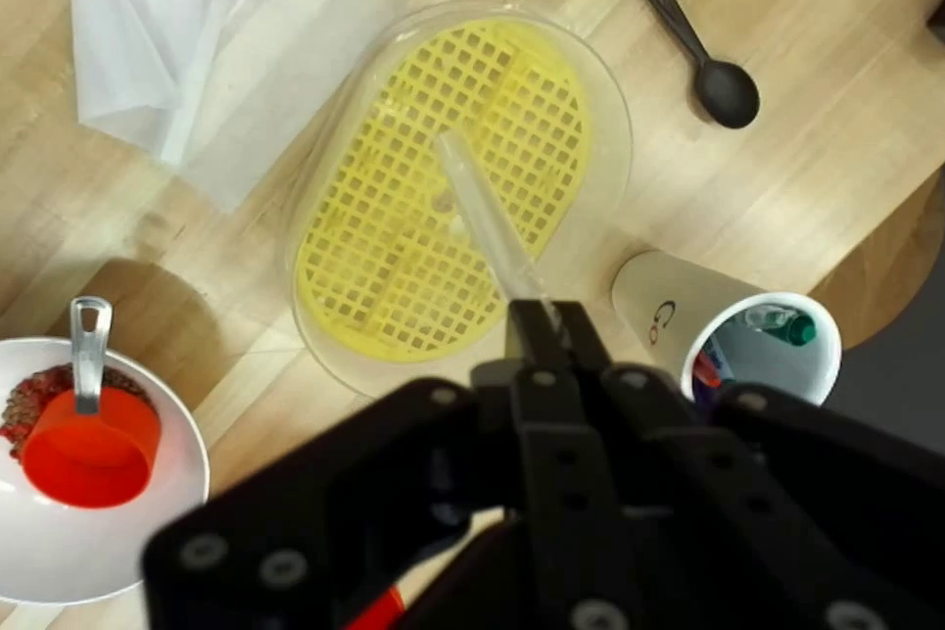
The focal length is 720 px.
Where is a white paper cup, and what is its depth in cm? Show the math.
Position in the image: (677, 302)
Opposite edges: (614, 306), (837, 375)
Apparent span = sqrt((837 - 614)**2 + (375 - 306)**2) = 233 px
True span ~ 13.7 cm
Distance = focal length * true span / apparent span = 720 * 13.7 / 233 = 42.3 cm
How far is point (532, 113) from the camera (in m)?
0.44
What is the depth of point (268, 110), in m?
0.44
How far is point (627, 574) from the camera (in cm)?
7.4
